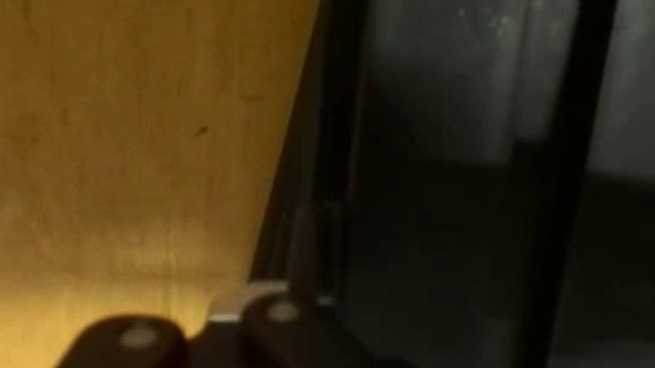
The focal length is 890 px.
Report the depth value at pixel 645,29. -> 13.5 centimeters
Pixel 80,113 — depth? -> 23.1 centimeters
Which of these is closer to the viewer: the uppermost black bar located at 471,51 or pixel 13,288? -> the uppermost black bar located at 471,51
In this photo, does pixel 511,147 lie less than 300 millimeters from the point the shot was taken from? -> yes
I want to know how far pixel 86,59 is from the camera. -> 22.7 centimeters
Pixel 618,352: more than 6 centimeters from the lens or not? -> yes
